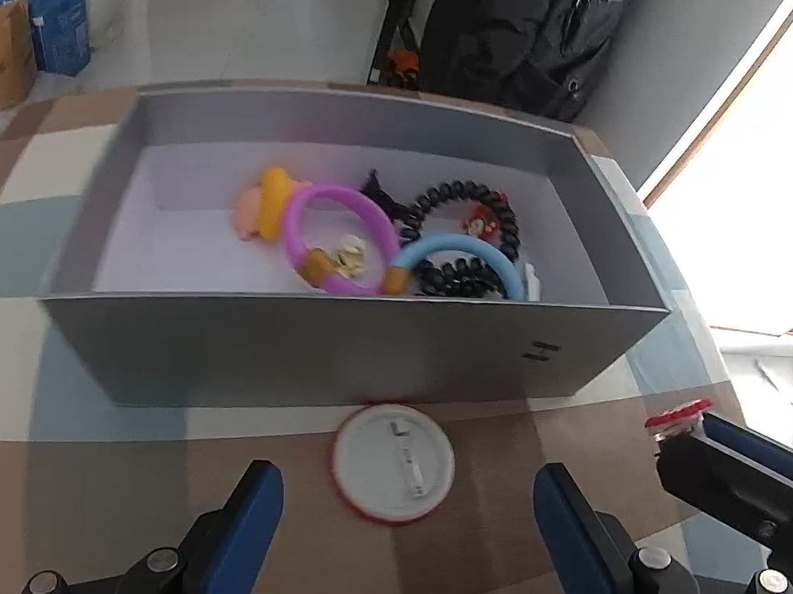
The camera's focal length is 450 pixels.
<question>Moving the round white badge horizontally to reach the shallow grey box @ (x=175, y=312): right or left?</question>
<answer>Left</answer>
<question>Which way, closer to the camera or farther from it, must the round white badge be carried to arrive at the shallow grey box @ (x=175, y=312)?</question>
<answer>Closer</answer>
<question>Considering only width, is the round white badge too wide to pass between fingers opened to 8 cm? Answer yes or no.</question>
<answer>No</answer>
<question>On screen, relative to the round white badge, is the shallow grey box @ (x=175, y=312) up or down?</question>
<answer>Up</answer>
